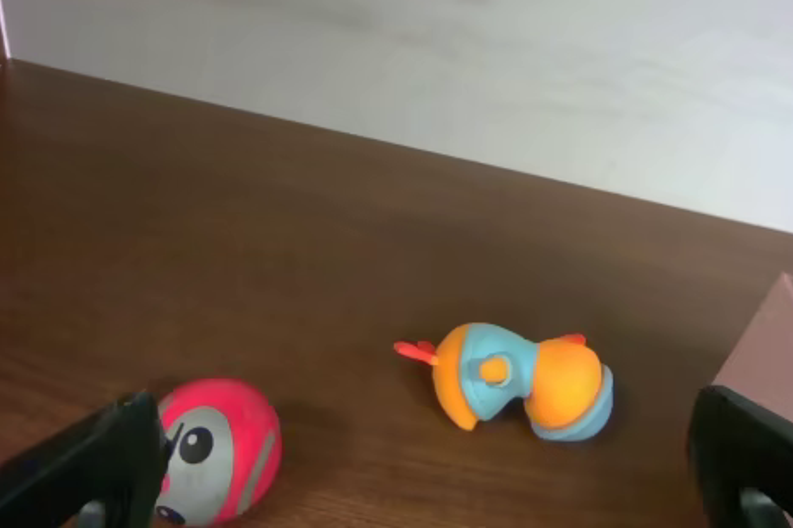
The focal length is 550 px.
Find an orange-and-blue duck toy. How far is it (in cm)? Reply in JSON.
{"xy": [493, 367], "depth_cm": 28.2}
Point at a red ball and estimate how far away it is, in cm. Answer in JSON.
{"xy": [218, 416], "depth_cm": 21.7}
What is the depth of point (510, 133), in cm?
60.4
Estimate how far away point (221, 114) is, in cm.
61.5
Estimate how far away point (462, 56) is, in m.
0.571
